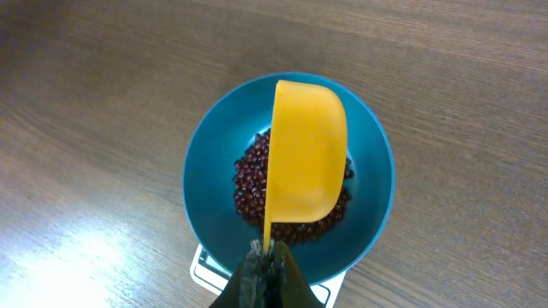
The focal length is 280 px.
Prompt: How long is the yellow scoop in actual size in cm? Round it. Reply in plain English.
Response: The true length of the yellow scoop, not its pixel size, is 5 cm.

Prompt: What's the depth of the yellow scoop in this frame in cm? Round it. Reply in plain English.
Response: The z-distance from the camera to the yellow scoop is 10 cm.

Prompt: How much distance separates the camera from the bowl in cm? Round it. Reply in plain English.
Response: Looking through the camera, the bowl is about 26 cm away.

